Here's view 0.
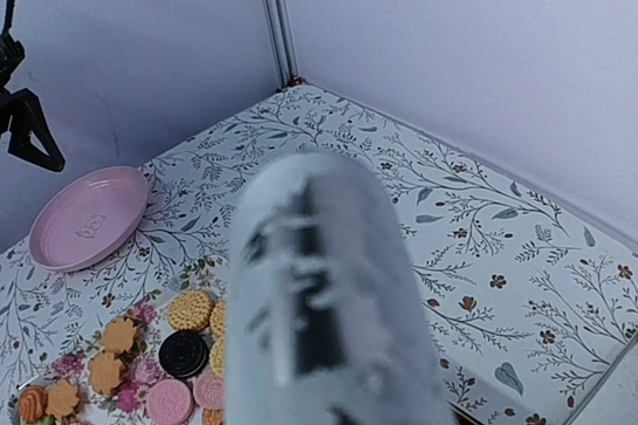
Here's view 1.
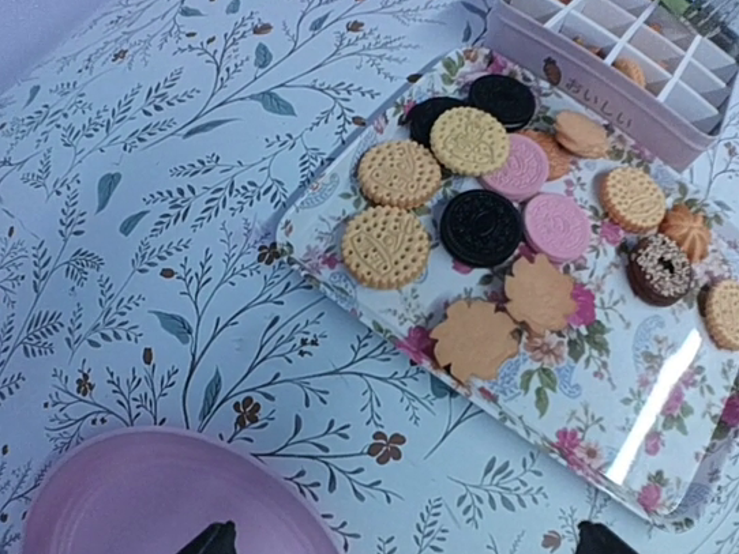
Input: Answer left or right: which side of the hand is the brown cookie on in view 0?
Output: left
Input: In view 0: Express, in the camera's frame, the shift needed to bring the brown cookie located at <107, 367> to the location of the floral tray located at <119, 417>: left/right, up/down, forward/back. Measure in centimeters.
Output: 1.9 to the right, 4.0 down, 2.1 back
